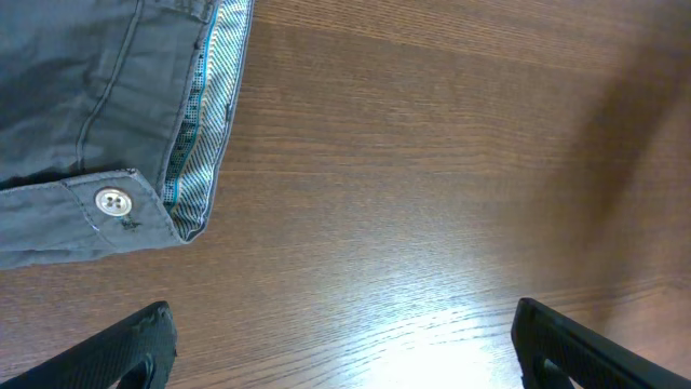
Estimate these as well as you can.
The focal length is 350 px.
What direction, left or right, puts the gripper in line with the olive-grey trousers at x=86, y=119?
left
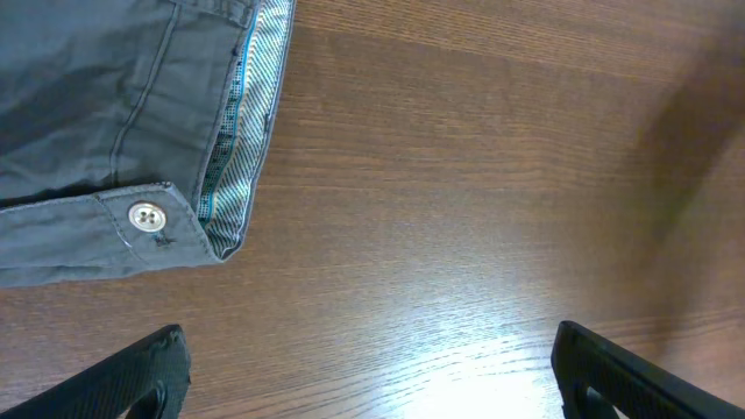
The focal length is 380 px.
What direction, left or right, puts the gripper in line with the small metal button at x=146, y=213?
left
